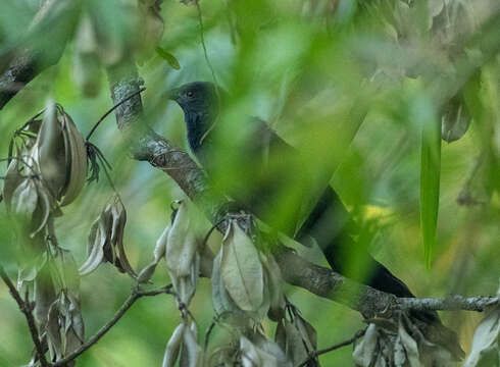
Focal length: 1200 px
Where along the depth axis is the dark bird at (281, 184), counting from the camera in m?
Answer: approx. 1.129 m
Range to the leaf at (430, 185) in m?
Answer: approx. 1.131 m
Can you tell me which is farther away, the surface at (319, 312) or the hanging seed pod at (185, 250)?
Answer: the surface at (319, 312)
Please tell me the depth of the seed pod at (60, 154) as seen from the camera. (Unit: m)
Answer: approx. 1.253 m
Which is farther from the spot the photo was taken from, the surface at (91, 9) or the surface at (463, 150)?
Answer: the surface at (463, 150)
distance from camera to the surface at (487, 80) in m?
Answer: approx. 1.144 m
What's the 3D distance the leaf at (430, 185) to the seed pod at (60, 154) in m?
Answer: approx. 0.388 m
